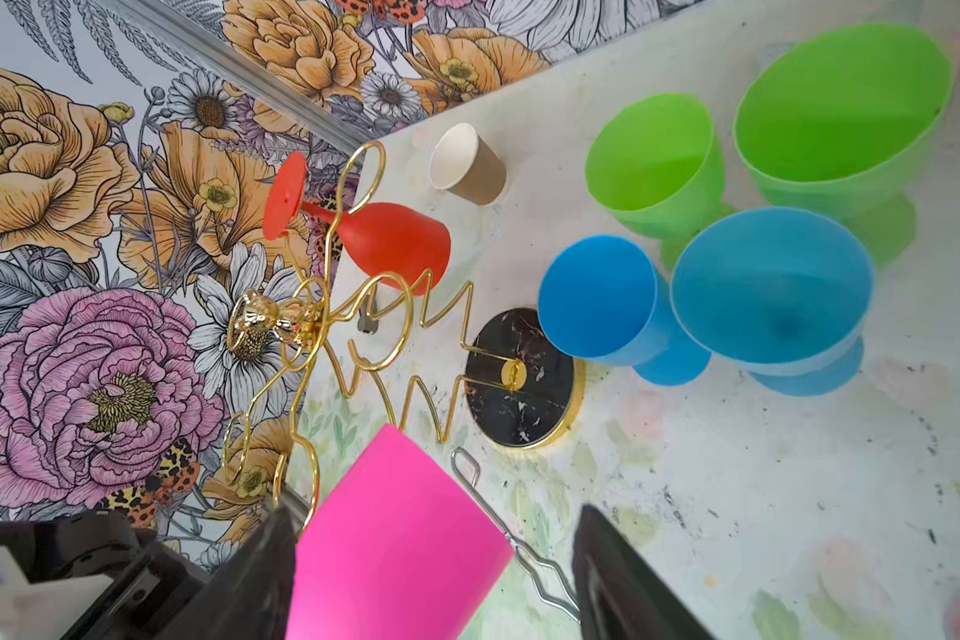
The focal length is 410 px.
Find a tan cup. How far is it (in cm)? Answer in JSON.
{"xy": [467, 169], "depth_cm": 52.5}
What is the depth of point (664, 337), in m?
0.283
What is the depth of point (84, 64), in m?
0.647
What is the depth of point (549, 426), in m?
0.436
